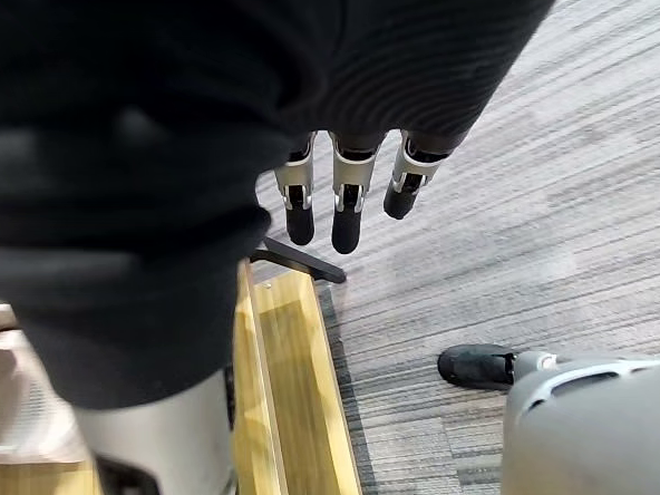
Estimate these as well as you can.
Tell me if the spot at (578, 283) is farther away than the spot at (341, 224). yes
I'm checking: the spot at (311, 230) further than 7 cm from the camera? yes
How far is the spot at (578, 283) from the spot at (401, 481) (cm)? 39.3
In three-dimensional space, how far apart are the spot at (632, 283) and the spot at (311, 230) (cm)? 49.2
